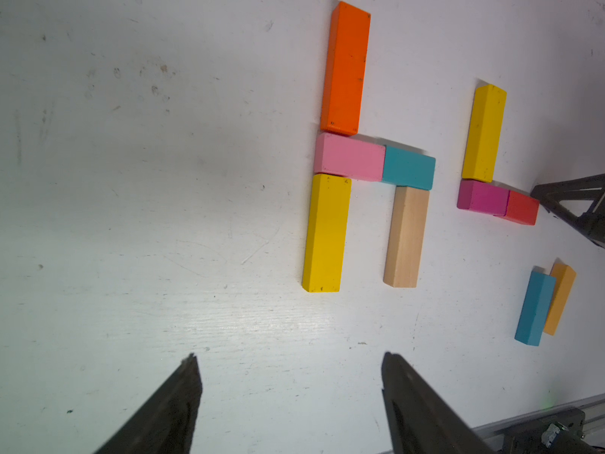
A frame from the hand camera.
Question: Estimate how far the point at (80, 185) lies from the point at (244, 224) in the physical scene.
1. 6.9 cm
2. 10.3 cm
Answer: 2. 10.3 cm

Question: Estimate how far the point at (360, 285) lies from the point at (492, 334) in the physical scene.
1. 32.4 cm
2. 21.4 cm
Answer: 2. 21.4 cm

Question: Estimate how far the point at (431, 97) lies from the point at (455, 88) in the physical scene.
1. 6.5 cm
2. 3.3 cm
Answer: 2. 3.3 cm

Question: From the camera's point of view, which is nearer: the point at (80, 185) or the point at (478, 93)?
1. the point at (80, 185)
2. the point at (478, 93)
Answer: 1. the point at (80, 185)

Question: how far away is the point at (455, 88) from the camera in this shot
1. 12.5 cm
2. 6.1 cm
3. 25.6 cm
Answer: 3. 25.6 cm

